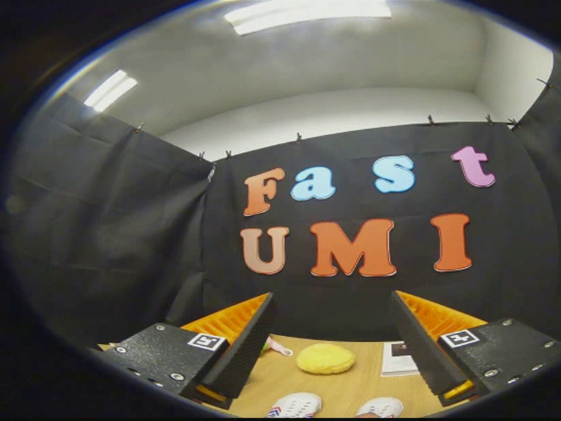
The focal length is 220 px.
distance camera the spot at column 354, row 206
I need it in millimetres. A rough figure will do. Leave out the unit.

860

Is the spot at column 296, row 238 in excess of 1300 millimeters from the lens? Yes or no?

No

For this photo, is the spot at column 445, row 136 or the spot at column 461, row 333 closer to the camera?

spot at column 461, row 333

From this vantage point, how far off is the spot at column 385, row 245? I need it in millimetres. A rough figure will do. Leave out the unit.

760

